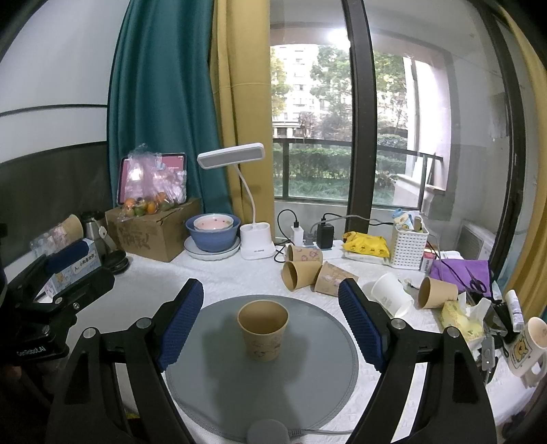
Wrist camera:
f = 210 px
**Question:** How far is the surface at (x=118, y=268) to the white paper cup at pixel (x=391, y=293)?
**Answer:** About 66.2 cm

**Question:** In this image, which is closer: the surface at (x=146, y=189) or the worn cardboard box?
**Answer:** The worn cardboard box

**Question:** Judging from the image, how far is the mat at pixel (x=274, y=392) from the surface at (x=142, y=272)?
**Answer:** About 45.2 cm

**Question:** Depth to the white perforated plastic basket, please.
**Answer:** About 48.4 cm

